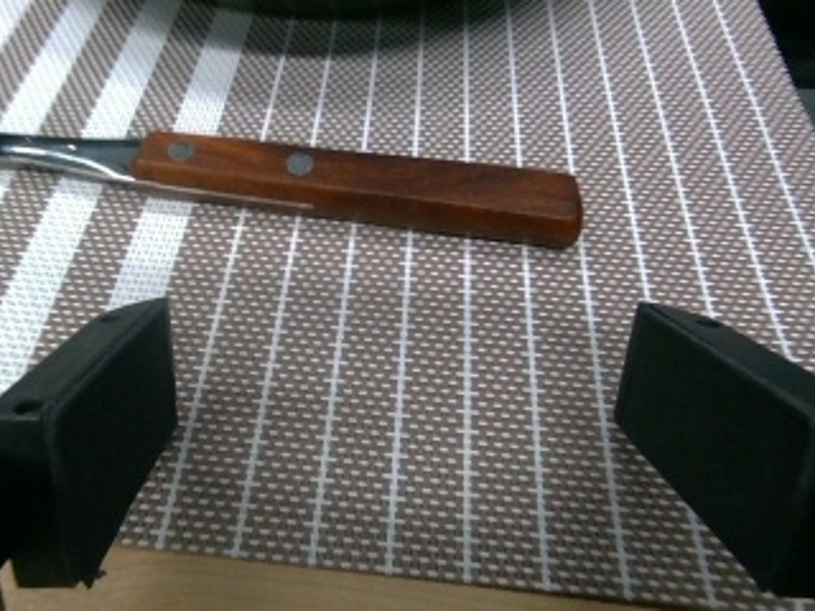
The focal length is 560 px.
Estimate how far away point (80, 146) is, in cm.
13.1
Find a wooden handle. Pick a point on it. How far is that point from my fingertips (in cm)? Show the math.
Where the fingertips would meet: at (384, 337), depth ≈ 11.2 cm
Wooden handle: at (497, 202), depth ≈ 11.7 cm
Forward = object depth - fingertip depth = 11.7 - 11.2 = 0.5 cm
Right of the fingertips ≈ 2.4 cm
Down from the fingertips ≈ -2.8 cm
Total distance = √(forward² + right² + down²) = √(0.5² + 2.4² + (-2.8)²) = 3.7 cm
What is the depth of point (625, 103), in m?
0.145
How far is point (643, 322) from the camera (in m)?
0.084
